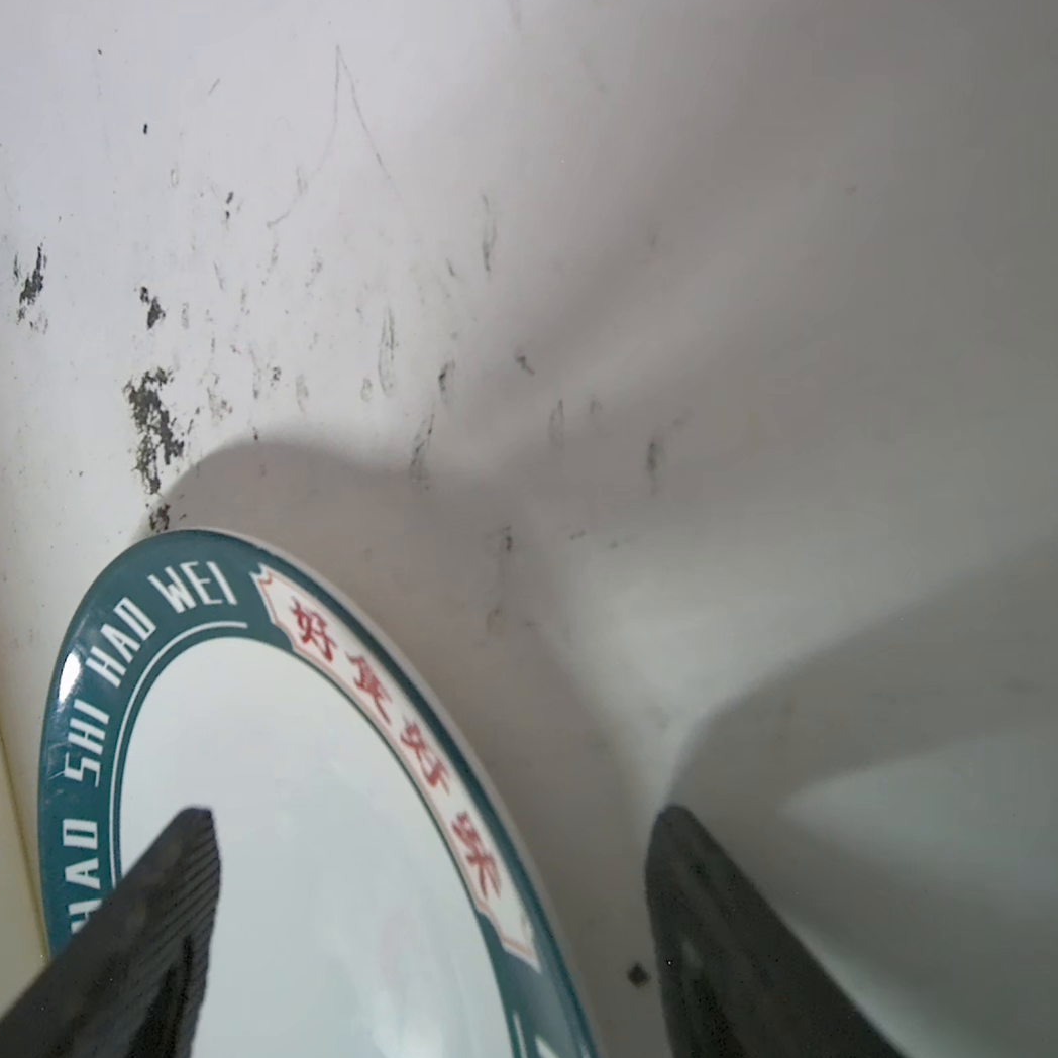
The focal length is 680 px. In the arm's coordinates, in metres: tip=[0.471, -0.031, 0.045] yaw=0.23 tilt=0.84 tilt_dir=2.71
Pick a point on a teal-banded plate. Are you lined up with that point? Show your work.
Teal-banded plate: pixel (230, 700)
Where the gripper would land if lowered straight down: (469, 813)
Offset right in the image ≈ -0.076 m
Offset up in the image ≈ -0.003 m
Image right, in the arm's axes = (cos(yaw), sin(yaw)) = (cos(0.23), sin(0.23)) = (0.974, 0.228)
Image up, in the arm's axes = (-sin(yaw), cos(yaw)) = (-0.228, 0.974)
Move = offset right × image right + offset up × image up = -0.076 × (0.974, 0.228) + (-0.003) × (-0.228, 0.974) = (-0.073, -0.020) m
Goal = tip + move = (0.471, -0.031) + (-0.073, -0.020) = (0.398, -0.051) m
Length of the move = √((-0.073)² + (-0.020)²) = 0.076 m
Lined up (within 0.02 m)? 0.076 ≥ 0.02, so no
